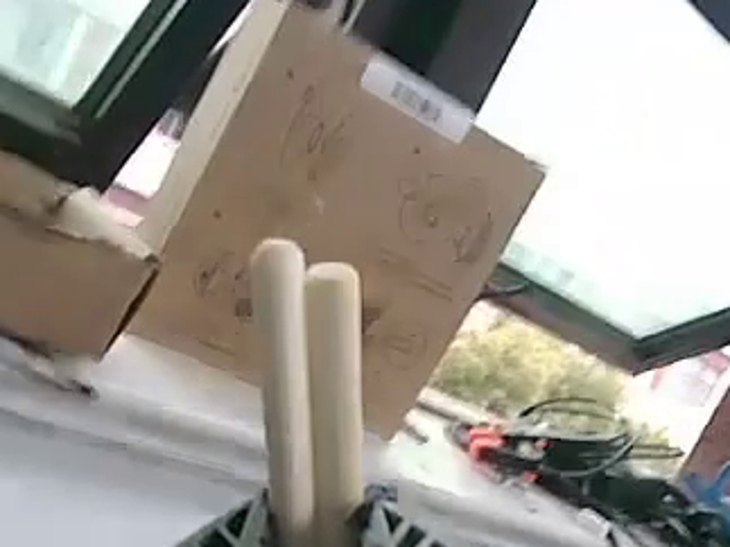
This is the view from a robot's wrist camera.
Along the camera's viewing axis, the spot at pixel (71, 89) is 76.9 cm out.
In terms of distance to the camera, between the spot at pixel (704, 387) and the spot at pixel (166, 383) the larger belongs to the spot at pixel (704, 387).
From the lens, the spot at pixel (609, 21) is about 105.8 cm away.
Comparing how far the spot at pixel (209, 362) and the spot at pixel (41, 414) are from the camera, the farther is the spot at pixel (209, 362).
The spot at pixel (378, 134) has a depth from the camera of 54.4 cm.
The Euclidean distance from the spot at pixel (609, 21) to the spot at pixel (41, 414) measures 79.4 cm.
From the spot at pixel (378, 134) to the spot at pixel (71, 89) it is 32.4 cm.
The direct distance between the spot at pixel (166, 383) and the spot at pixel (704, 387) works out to 104.8 cm.
